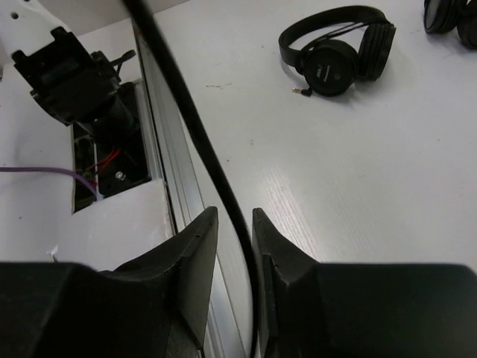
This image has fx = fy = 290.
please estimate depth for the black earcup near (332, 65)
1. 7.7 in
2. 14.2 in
2

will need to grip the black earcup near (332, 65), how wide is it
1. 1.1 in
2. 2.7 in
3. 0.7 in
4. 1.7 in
2

